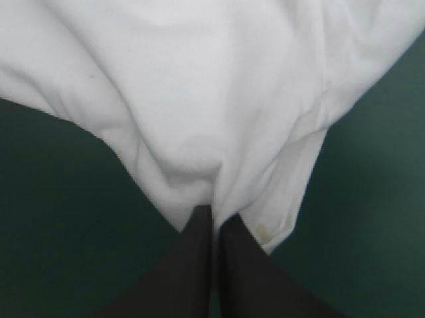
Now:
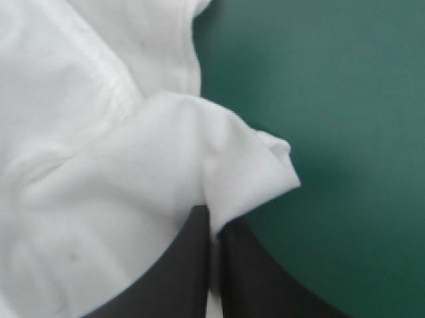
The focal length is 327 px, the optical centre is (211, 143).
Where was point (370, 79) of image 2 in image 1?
out of view
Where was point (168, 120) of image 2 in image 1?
out of view
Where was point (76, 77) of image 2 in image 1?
out of view
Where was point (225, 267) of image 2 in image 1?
on the gripper
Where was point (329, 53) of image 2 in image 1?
out of view
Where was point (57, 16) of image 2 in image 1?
out of view
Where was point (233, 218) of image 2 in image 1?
on the gripper
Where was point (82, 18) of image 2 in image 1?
out of view
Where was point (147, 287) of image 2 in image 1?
on the gripper
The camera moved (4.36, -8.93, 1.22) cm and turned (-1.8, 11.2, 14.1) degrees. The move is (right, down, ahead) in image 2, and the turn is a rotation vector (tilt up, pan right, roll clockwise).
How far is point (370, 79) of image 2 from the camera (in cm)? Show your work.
Same point in image 1: out of view, so can't triangulate
Depth by eye ≈ 12.6 cm
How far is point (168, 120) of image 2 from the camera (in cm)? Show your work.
Same point in image 1: out of view, so can't triangulate
Depth by eye ≈ 13.0 cm
